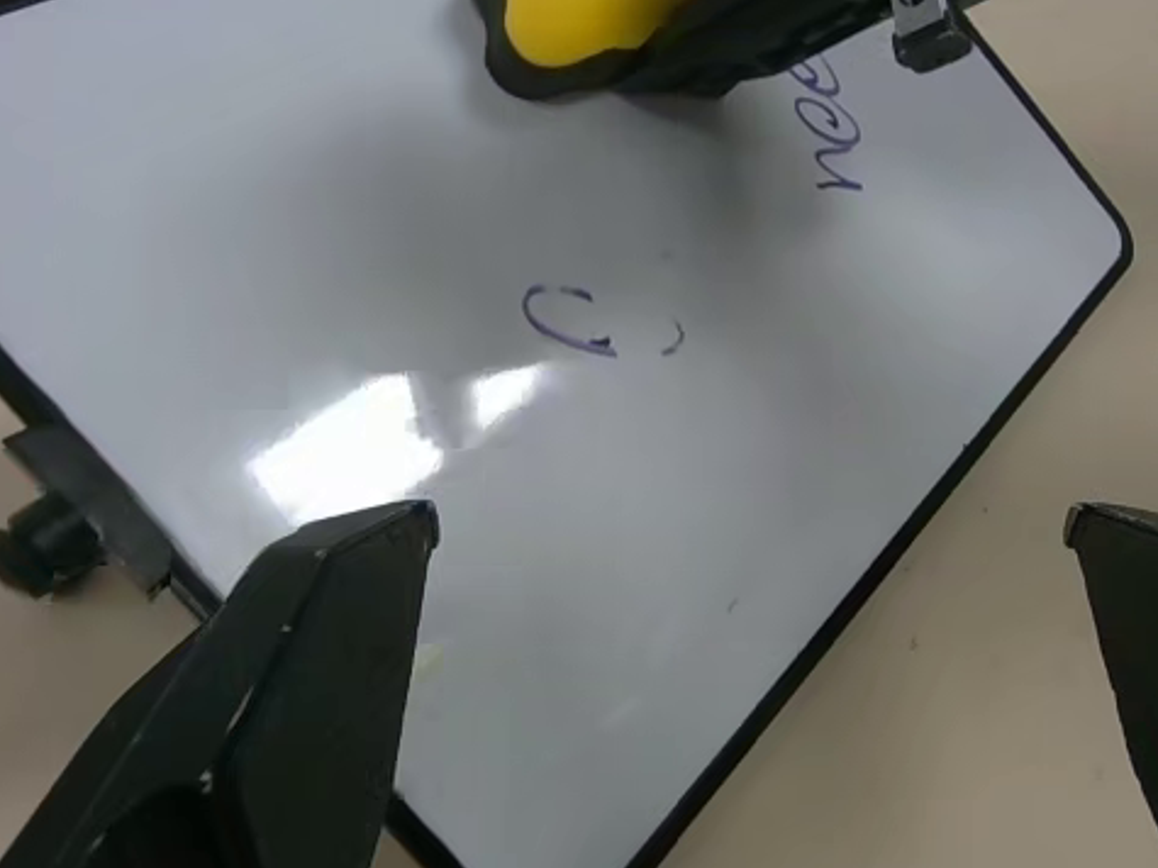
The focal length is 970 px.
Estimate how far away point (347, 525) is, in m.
0.090
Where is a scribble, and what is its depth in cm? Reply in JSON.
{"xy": [834, 130], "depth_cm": 26.1}
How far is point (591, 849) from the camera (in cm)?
17.1
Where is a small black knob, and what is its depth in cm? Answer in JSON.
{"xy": [32, 549], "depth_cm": 14.2}
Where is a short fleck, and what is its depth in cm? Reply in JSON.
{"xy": [681, 337], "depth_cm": 21.6}
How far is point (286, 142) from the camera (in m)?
0.183
